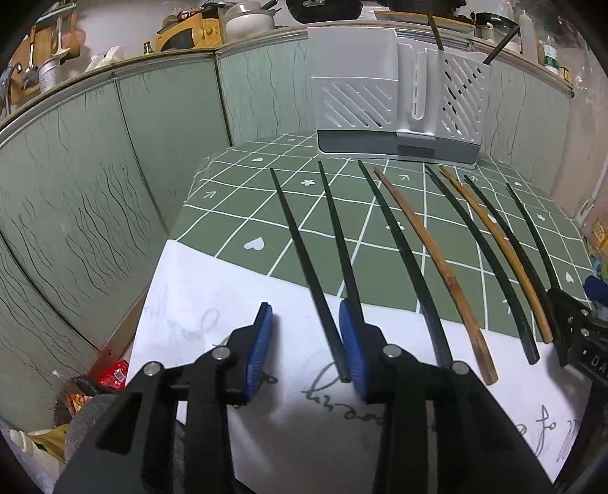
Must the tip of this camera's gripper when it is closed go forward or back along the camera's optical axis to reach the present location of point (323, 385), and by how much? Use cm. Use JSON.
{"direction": "back", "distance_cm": 3.4}

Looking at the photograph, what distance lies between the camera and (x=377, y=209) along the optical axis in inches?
7.63

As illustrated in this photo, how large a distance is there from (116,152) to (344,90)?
1.971ft

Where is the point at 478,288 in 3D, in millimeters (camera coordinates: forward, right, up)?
(124, 117, -24)

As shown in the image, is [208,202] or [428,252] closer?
[428,252]

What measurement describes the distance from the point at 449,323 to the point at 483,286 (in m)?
0.05

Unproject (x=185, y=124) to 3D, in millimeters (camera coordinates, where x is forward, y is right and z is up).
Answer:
(639, -409, 445)

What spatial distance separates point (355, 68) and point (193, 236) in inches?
10.58

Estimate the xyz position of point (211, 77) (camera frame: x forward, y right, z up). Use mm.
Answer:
(656, -358, 676)

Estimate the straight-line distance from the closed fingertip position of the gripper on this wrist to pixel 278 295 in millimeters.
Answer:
20

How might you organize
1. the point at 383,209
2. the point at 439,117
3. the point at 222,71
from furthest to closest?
the point at 222,71, the point at 439,117, the point at 383,209

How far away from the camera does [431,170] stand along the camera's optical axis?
0.827ft

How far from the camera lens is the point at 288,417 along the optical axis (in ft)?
0.28

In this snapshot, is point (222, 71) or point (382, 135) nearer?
point (382, 135)

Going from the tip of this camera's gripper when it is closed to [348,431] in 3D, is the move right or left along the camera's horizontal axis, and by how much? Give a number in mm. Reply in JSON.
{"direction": "right", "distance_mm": 19}

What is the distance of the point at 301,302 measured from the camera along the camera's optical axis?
13.3 centimetres

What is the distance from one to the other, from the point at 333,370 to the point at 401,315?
49mm

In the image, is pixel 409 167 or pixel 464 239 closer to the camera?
pixel 464 239

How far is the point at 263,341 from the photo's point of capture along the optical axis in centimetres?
9.4

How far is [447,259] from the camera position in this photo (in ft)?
0.48

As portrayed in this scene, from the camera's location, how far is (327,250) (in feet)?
0.54

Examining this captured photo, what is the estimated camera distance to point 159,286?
155 millimetres

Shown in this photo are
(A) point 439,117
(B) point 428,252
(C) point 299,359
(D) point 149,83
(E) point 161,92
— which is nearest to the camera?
(C) point 299,359

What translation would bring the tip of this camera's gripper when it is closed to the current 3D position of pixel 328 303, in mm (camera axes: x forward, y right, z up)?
(1, 14, 6)

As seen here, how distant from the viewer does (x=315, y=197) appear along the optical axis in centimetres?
21.6

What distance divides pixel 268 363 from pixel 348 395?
0.137 feet

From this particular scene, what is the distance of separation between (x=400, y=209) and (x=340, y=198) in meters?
0.06
